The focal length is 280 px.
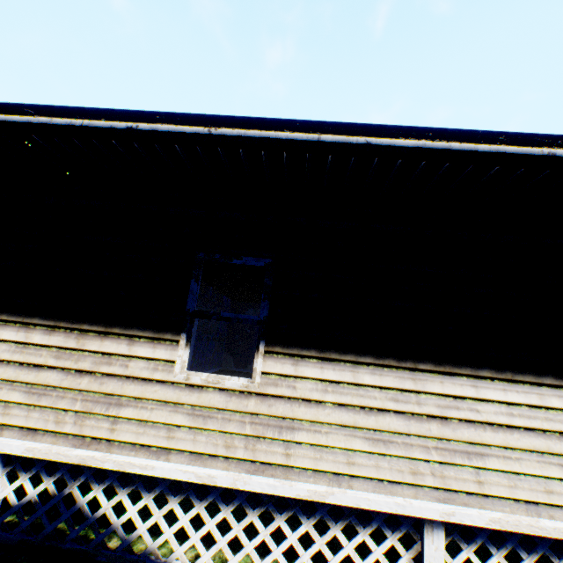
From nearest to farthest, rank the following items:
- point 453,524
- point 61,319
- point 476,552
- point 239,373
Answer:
point 453,524 < point 61,319 < point 476,552 < point 239,373

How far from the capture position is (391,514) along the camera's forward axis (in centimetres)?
305

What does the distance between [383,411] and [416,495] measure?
2.89 ft

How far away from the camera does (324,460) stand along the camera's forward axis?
10.2ft

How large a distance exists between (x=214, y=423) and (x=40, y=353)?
2367mm

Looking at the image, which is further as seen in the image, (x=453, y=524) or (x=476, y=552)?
(x=476, y=552)

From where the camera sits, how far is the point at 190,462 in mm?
3168

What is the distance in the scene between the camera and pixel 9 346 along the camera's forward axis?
3557 millimetres

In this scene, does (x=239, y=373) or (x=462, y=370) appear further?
(x=239, y=373)

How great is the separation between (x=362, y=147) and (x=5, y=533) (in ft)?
18.5

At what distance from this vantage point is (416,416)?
315 cm

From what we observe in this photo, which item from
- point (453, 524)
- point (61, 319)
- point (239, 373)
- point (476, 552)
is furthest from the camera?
point (239, 373)

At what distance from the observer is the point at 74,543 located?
3.16 metres

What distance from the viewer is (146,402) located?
3.33m

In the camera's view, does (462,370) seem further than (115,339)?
No

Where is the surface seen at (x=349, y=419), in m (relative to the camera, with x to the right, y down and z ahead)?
(0.77, 1.56, 3.18)

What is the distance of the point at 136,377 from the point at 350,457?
264cm

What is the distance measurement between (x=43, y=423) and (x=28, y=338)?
3.49 feet

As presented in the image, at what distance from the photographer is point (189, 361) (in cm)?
896

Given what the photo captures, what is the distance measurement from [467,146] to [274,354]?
9.32ft

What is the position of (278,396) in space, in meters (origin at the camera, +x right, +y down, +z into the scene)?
(-0.04, 1.33, 3.27)

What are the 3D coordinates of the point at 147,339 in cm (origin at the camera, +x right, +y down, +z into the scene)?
(-166, 72, 349)

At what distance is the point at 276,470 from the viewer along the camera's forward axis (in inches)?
122
